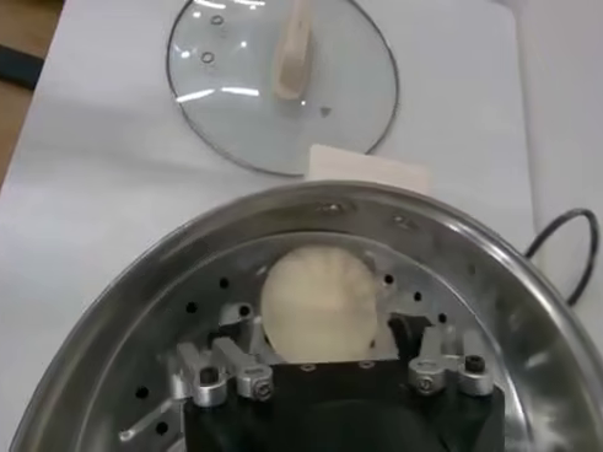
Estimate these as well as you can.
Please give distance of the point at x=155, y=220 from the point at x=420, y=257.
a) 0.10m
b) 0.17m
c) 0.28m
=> c) 0.28m
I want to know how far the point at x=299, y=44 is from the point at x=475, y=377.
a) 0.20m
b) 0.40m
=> b) 0.40m
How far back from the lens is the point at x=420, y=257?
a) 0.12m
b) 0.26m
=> b) 0.26m
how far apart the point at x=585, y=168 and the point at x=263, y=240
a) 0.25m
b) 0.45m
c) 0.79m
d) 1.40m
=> b) 0.45m
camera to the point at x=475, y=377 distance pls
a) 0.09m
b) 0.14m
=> b) 0.14m
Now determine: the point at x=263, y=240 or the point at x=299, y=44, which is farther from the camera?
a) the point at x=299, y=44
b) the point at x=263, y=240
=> a) the point at x=299, y=44
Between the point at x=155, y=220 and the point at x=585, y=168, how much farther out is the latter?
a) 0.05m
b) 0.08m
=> b) 0.08m
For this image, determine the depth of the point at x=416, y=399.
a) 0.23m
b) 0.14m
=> b) 0.14m
